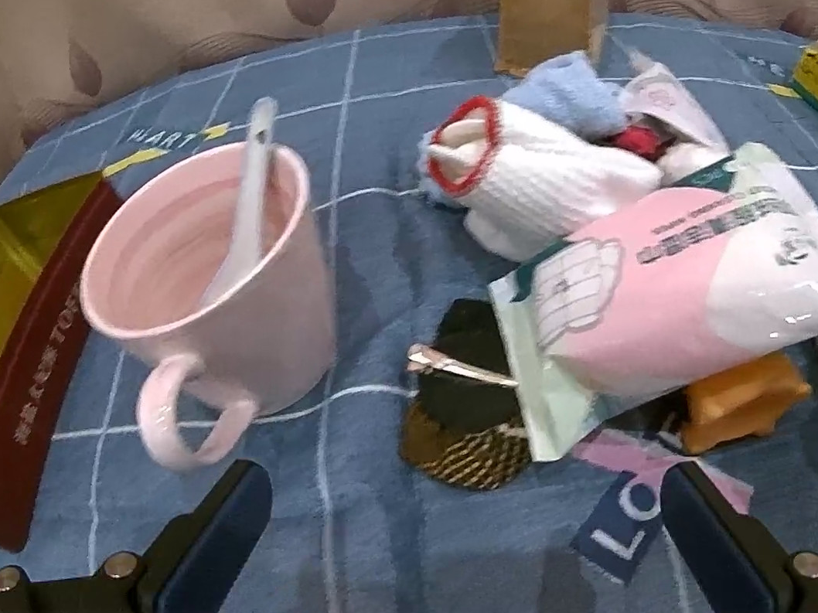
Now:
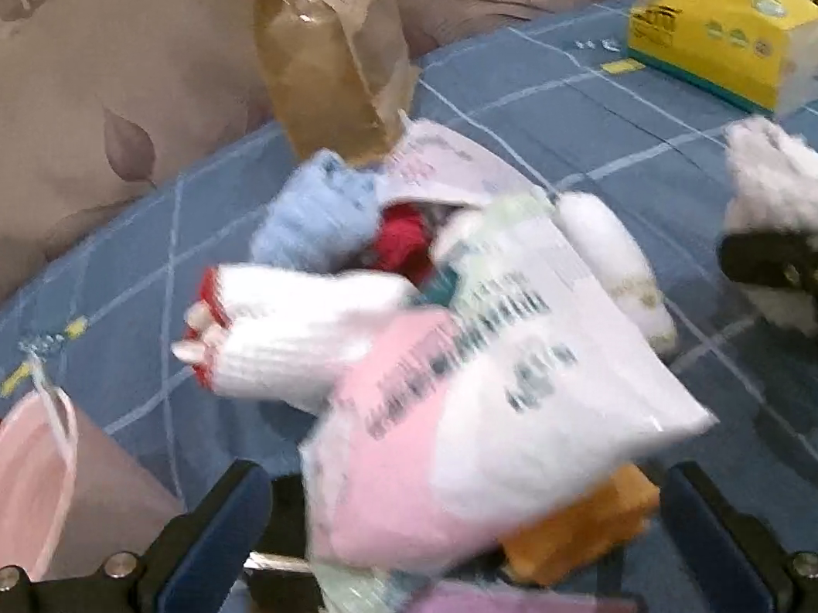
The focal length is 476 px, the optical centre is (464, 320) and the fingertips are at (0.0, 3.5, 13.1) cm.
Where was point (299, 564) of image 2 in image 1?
[497, 377]
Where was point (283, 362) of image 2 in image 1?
[545, 192]
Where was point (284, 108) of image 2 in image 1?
[512, 7]
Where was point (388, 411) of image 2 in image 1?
[665, 250]
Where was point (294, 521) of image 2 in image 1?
[490, 339]
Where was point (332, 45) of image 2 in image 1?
out of view
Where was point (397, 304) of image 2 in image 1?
[653, 183]
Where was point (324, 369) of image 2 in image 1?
[567, 214]
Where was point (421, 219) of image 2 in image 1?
[654, 136]
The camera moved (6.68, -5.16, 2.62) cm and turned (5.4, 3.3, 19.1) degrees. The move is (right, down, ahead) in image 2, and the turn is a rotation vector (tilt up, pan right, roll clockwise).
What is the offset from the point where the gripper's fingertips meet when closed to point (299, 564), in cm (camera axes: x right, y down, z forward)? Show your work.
In image 1: (497, 377)
Lens distortion: too large to triangulate
Depth by eye ≈ 14.2 cm
Right of the camera ≈ -5.7 cm
Down from the camera ≈ 8.5 cm
From the fingertips = (right, down, depth) - fingertips = (-5.7, 8.5, 14.2) - (0.0, 3.5, 13.1) = (-5.7, 5.0, 1.1) cm
Would the fingertips close on that exact spot? no
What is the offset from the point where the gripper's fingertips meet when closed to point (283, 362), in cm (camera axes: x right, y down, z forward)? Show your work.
In image 1: (545, 192)
Lens distortion: small
Without the rotation = (545, 192) rotated by (-5.4, -3.3, -19.1) degrees = (478, 225)
Disparity in x = 478 - 283 = 195 px
Pixels from centre = 478 - 464 = 14 px
Depth = (focal length * move right - pixels from centre * move ahead) / disparity = (476 * 6.68 - 14 * 2.62) / 195 = (3179.68 - 36.68) / 195 = 3143 / 195 = 16.1 cm
Right of the camera ≈ -6.5 cm
Down from the camera ≈ 1.5 cm
From the fingertips = (right, down, depth) - fingertips = (-6.5, 1.5, 16.1) - (0.0, 3.5, 13.1) = (-6.5, -2.0, 3.0) cm
Would the fingertips close on that exact spot? no
